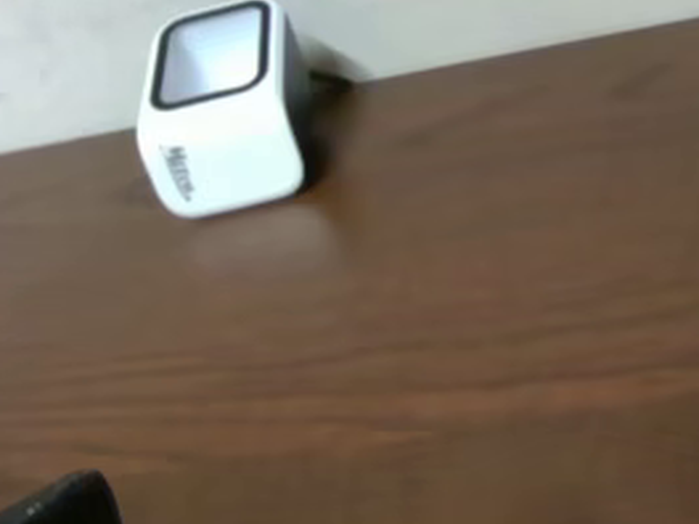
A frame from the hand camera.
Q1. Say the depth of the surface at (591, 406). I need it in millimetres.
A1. It's 309 millimetres away.

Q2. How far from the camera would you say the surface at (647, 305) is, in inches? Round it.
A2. It's 13 inches away.

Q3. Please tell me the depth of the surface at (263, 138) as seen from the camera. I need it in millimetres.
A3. Maybe 491 millimetres.

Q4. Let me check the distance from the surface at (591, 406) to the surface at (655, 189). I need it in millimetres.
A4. ~143 millimetres

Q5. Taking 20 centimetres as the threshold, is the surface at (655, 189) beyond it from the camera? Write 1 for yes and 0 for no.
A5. 1

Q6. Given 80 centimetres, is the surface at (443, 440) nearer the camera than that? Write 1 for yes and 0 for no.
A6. 1

